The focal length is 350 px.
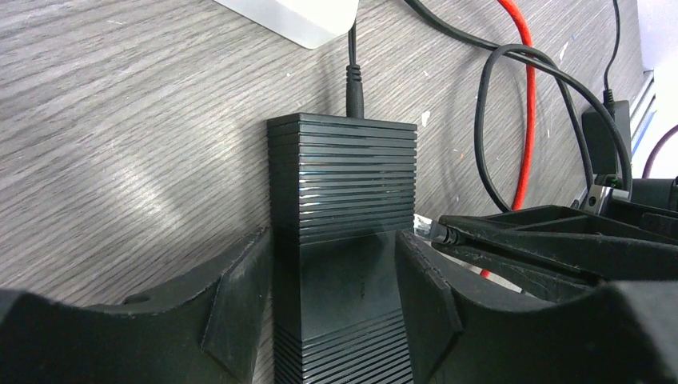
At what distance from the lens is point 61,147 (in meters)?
0.107

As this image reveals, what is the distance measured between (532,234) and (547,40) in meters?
0.240

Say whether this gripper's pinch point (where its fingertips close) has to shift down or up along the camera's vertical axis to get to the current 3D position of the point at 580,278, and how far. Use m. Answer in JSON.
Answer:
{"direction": "down", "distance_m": 0.021}

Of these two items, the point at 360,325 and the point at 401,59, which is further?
the point at 401,59

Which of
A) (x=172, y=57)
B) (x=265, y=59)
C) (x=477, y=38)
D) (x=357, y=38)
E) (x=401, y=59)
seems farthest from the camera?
(x=477, y=38)

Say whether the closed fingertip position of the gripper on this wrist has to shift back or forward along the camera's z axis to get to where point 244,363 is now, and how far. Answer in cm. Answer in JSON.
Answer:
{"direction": "back", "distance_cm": 4.5}

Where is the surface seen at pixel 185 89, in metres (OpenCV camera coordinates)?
(-0.057, -0.039, 0.128)

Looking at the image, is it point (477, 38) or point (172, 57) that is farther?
point (477, 38)

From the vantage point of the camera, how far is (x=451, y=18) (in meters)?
0.227

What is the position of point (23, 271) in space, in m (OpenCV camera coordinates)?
(-0.095, 0.023, 0.103)

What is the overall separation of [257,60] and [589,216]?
18.9 centimetres

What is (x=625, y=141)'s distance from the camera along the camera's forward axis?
377 mm

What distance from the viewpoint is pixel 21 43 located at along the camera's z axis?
0.330ft

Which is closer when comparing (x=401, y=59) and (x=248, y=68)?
(x=248, y=68)

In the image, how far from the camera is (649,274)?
0.139 metres

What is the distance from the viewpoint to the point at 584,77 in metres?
0.381

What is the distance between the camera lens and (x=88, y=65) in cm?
11.0

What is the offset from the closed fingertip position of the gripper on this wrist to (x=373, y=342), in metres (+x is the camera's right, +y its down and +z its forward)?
(0.018, 0.048, 0.005)

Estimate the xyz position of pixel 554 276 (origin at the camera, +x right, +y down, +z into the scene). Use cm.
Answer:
(10.4, 3.9, 16.5)

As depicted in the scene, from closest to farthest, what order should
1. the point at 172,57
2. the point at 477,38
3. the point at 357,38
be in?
the point at 172,57 → the point at 357,38 → the point at 477,38

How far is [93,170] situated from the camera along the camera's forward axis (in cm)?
11.2

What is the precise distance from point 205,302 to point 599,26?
520 millimetres

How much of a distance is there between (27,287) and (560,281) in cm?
20.8

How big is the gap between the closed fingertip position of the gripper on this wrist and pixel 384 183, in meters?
0.032

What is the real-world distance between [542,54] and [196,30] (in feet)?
0.884

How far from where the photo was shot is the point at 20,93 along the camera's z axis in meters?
0.101

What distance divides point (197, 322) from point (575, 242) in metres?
0.165
